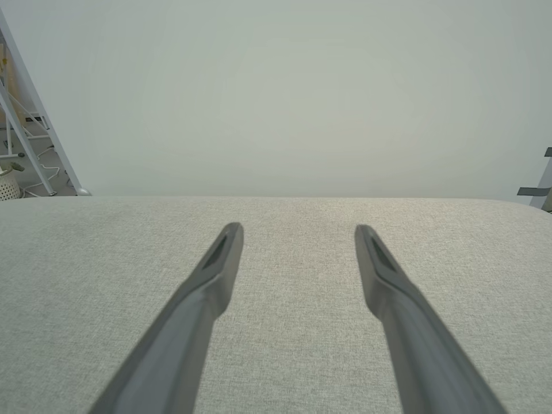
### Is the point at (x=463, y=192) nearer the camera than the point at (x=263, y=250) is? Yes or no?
No.

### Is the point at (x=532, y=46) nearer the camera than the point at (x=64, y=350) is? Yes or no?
No.

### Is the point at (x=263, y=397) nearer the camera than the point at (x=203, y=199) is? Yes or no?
Yes.

